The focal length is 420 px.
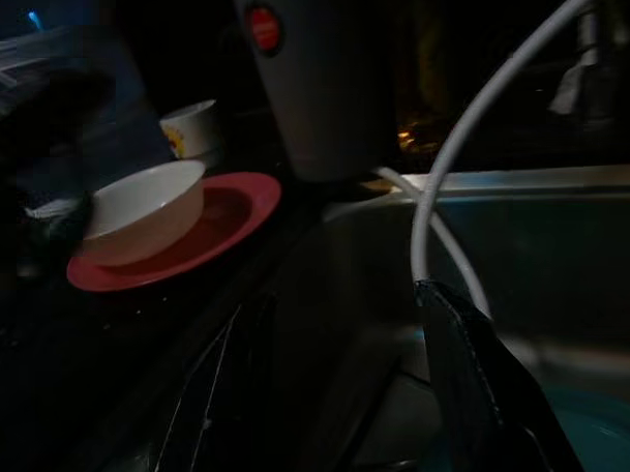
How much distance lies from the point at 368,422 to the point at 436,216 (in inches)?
8.65

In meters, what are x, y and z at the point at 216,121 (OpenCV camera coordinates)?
(-0.139, -0.162, 0.591)

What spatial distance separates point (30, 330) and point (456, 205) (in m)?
0.38

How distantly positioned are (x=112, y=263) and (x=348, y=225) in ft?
0.71

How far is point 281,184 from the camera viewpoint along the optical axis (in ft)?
1.42

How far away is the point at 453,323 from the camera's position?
3.41 inches

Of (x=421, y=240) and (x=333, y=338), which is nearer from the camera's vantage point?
(x=421, y=240)

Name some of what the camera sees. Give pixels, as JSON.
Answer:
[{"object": "white bowl", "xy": [144, 205]}, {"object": "red plate", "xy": [226, 224]}]

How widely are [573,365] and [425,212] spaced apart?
21.0 centimetres

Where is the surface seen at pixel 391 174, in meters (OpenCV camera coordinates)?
(0.069, -0.056, 0.377)

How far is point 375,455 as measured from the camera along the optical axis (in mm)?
381

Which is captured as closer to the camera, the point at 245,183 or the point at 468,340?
the point at 468,340

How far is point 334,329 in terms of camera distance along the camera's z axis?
44.6 cm

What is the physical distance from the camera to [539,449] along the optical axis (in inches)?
2.45

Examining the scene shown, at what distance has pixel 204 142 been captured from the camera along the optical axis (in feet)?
1.99

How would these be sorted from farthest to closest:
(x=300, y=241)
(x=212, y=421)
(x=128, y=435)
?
(x=300, y=241), (x=128, y=435), (x=212, y=421)

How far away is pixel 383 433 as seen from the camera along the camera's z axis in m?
0.40

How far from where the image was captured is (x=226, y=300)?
0.32 meters
